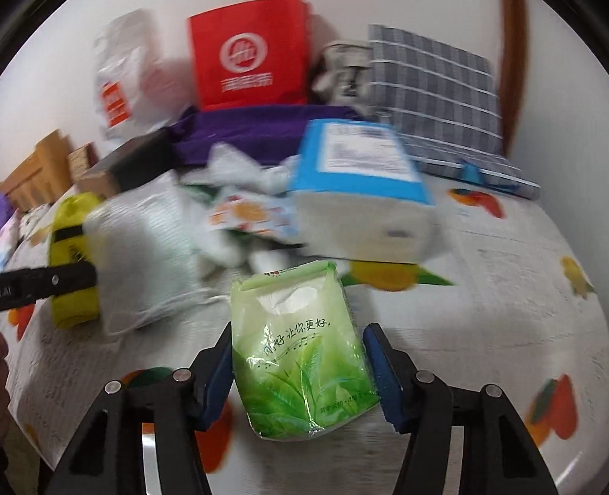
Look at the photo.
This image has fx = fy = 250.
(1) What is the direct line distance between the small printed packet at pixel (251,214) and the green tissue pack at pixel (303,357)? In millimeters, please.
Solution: 101 millimeters
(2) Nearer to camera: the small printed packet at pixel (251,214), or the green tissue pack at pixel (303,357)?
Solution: The green tissue pack
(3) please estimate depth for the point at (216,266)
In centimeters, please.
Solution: 16.4 centimeters
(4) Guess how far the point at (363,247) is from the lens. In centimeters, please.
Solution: 16.3 centimeters
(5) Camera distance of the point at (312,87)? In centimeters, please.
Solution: 41.9 centimeters
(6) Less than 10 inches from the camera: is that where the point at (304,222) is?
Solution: Yes
